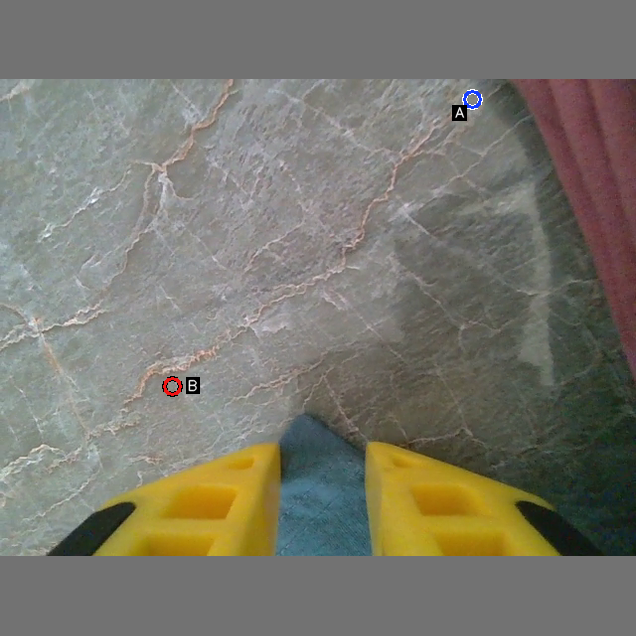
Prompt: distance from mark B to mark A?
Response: Roughly 10.3 centimeters.

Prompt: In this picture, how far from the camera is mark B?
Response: Depth: 11.1 centimeters.

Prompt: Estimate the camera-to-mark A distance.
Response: Mark A sits about 7.8 centimeters away.

